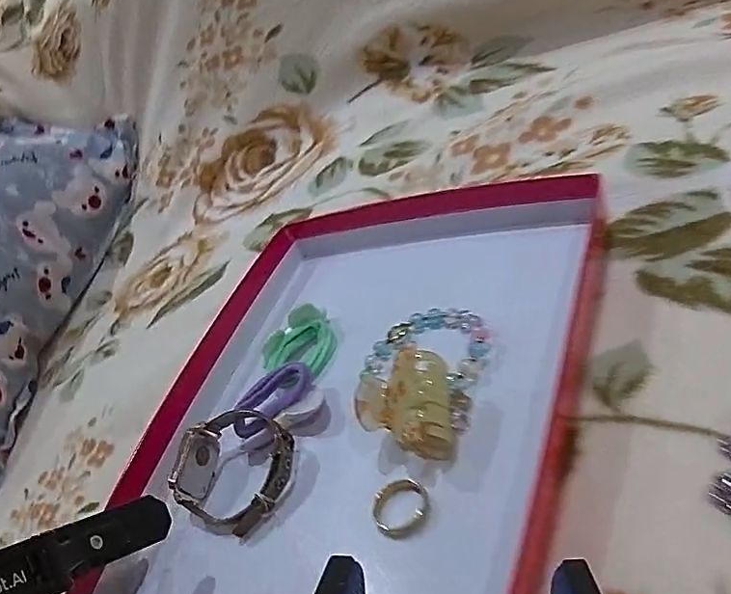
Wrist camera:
Looking from the camera, how much further away is the spot at (473, 136) than the spot at (173, 420)? Tell me briefly.
From the camera, the spot at (473, 136) is more distant than the spot at (173, 420) by 13.5cm.

Looking from the camera, how much further away is the spot at (652, 345) than the spot at (571, 498)? Tell me briefly.
From the camera, the spot at (652, 345) is more distant than the spot at (571, 498) by 3.6cm.

Looking from the camera, how much further away is the spot at (445, 94) than the spot at (379, 334)? Tell me briefly.
From the camera, the spot at (445, 94) is more distant than the spot at (379, 334) by 20.3cm.

Work out how far the spot at (2, 379) is from the camera's viewpoint. Tell me briefly.
The distance between the lens and the spot at (2, 379) is 57.4cm.

how far apart the spot at (652, 345) and the spot at (571, 498)
Tell me briefly.
Taking depth into account, the spot at (652, 345) and the spot at (571, 498) are 7.8cm apart.

